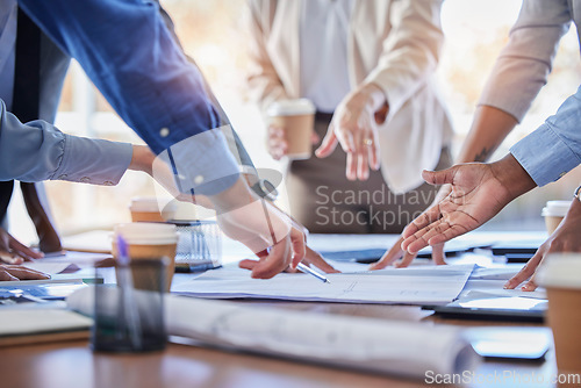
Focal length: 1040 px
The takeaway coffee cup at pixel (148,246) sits 4.7 feet from the camera.
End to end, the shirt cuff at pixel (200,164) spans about 0.5 feet.
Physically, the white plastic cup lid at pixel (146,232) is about 0.3 feet in length.
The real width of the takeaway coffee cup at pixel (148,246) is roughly 0.3 feet.
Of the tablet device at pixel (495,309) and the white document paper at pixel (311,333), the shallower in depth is the white document paper.
